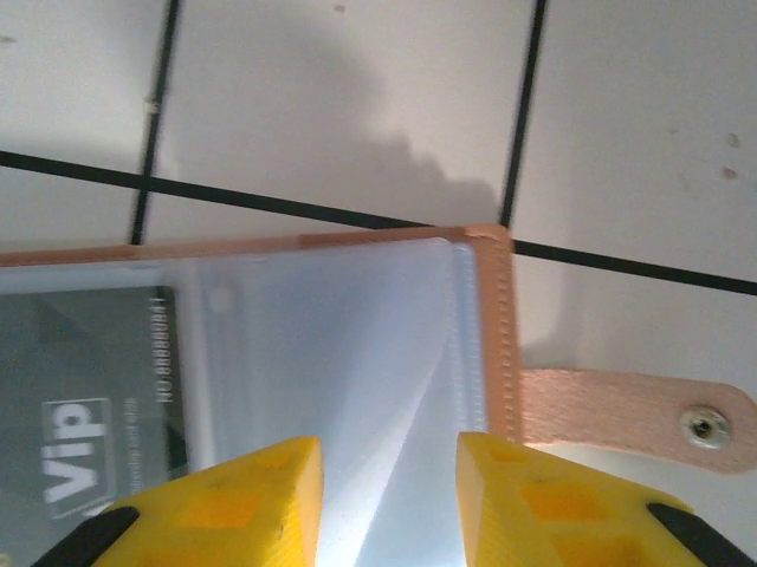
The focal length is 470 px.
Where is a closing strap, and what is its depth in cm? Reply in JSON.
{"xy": [692, 422], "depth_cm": 11.6}
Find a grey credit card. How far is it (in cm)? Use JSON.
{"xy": [92, 412], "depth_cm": 11.9}
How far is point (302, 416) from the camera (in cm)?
12.2
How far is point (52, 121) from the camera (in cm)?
12.5
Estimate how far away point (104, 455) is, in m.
0.12
